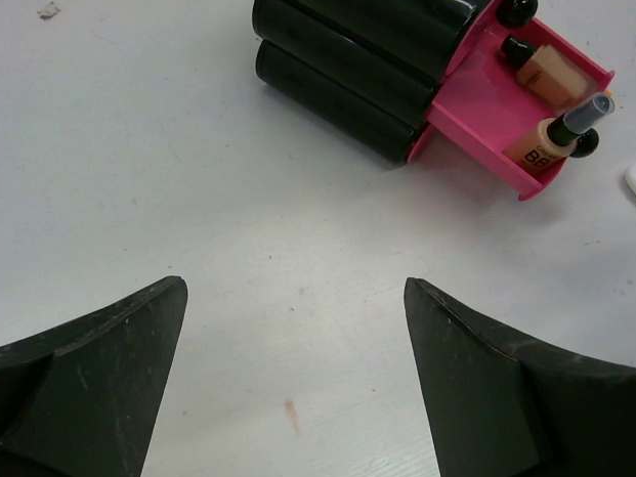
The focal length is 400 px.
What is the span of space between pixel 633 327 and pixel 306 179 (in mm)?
349

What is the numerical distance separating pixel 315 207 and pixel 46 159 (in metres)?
0.29

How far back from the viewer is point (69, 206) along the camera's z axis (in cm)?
39.3

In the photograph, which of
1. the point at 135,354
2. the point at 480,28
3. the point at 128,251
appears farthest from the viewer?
the point at 128,251

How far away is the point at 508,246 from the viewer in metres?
0.41

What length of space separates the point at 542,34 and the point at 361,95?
0.20 m

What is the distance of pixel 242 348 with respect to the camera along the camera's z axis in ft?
1.15

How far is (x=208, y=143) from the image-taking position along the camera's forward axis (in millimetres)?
434

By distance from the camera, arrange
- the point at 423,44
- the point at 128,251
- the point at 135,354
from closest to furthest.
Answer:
1. the point at 135,354
2. the point at 423,44
3. the point at 128,251

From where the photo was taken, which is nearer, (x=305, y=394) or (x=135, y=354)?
(x=135, y=354)

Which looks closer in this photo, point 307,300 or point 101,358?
point 101,358

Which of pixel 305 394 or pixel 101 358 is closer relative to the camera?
pixel 101 358

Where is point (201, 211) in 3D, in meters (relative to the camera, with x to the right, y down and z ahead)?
(-0.117, -0.027, 0.401)

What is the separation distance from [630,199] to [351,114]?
325 mm

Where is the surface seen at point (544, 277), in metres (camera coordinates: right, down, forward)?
(0.225, 0.039, 0.402)

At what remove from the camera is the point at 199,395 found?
333 millimetres

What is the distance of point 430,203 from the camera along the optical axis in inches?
16.79

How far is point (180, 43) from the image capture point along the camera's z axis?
489 millimetres

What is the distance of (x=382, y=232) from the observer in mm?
408

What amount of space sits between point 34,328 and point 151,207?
0.15 m

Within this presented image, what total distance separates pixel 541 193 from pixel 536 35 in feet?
0.53

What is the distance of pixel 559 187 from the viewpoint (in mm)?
447

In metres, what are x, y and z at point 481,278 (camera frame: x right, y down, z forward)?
(0.160, 0.040, 0.397)
